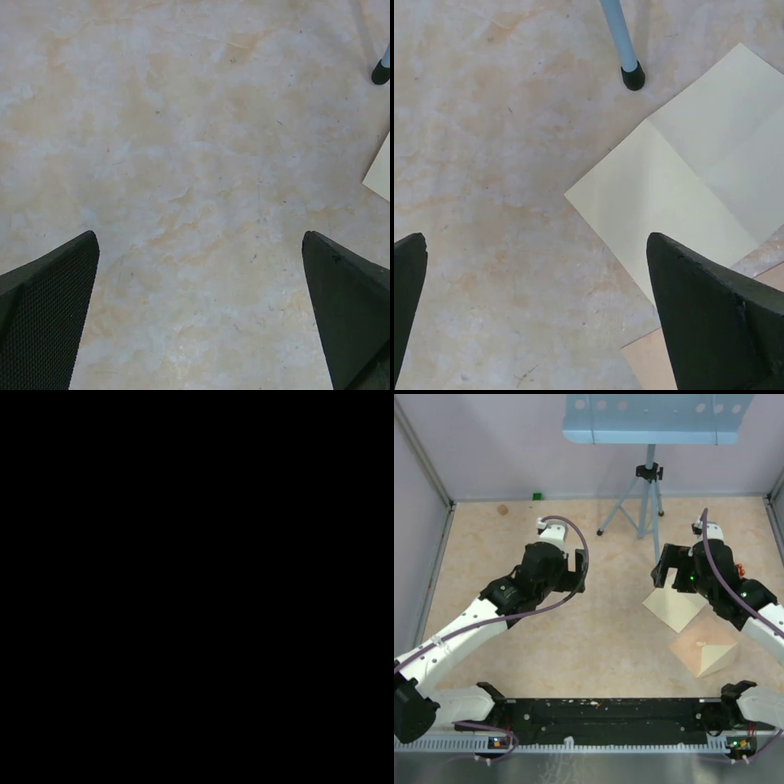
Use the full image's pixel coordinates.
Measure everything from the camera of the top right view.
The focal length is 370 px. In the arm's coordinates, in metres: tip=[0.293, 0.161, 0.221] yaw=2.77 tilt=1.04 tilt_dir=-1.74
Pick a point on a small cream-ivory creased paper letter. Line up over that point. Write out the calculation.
Small cream-ivory creased paper letter: pixel (712, 164)
Where the gripper would land: (612, 239)
Gap right in the image ≈ 0.090 m
Gap up in the image ≈ 0.064 m
Image right, in the arm's axes = (cos(yaw), sin(yaw)) = (cos(2.77), sin(2.77)) = (-0.932, 0.363)
Image up, in the arm's axes = (-sin(yaw), cos(yaw)) = (-0.363, -0.932)
Move = gap right × image right + gap up × image up = 0.090 × (-0.932, 0.363) + 0.064 × (-0.363, -0.932) = (-0.107, -0.027) m
Goal = tip + move = (0.293, 0.161) + (-0.107, -0.027) = (0.186, 0.134) m
Distance to move = √((-0.107)² + (-0.027)²) = 0.110 m
Lined up before moving (within 0.02 m)? 0.110 ≥ 0.02, so no
